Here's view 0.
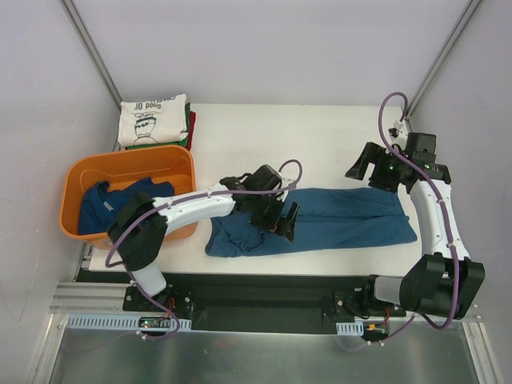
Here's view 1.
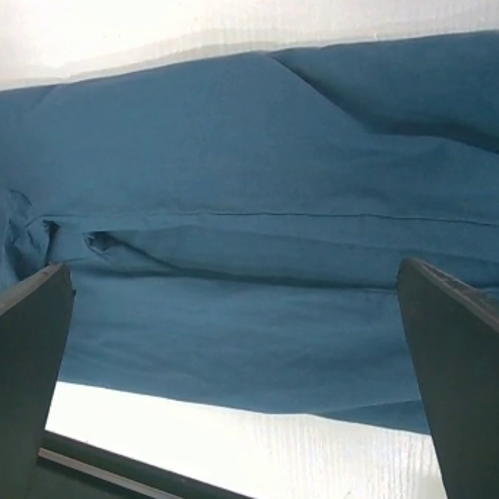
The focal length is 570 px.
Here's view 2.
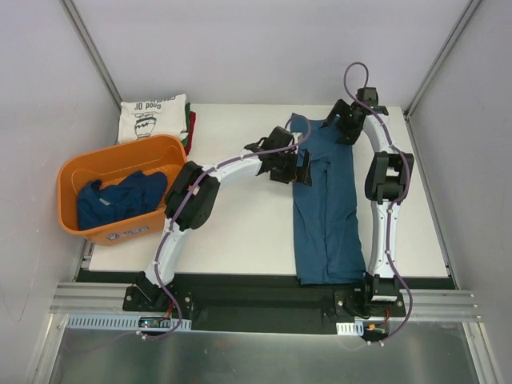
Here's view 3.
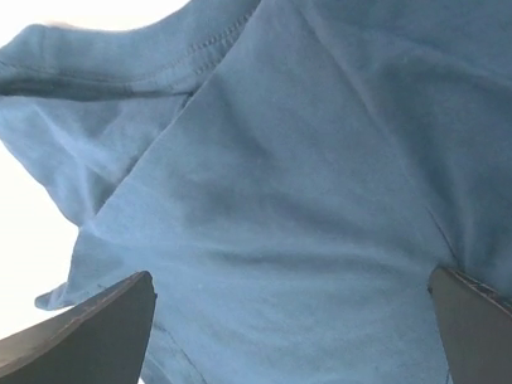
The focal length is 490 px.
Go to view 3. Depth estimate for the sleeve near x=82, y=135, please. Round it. 19 centimetres
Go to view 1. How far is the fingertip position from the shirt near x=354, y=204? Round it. 17 centimetres
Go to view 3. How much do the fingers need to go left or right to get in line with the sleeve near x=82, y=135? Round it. left 8 centimetres
